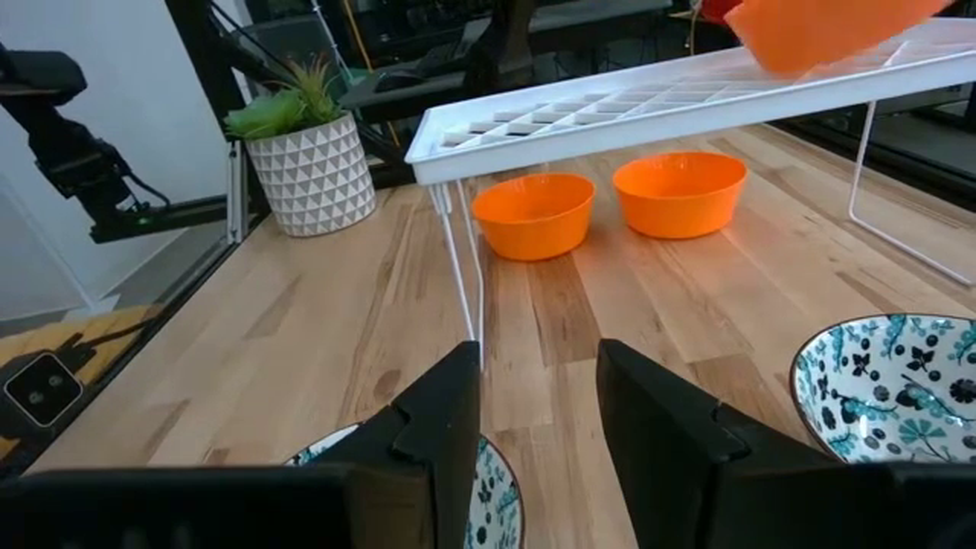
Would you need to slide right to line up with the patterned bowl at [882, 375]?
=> yep
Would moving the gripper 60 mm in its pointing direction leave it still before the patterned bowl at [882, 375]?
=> yep
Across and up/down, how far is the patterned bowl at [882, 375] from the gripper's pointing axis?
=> right: 175 mm; down: 72 mm
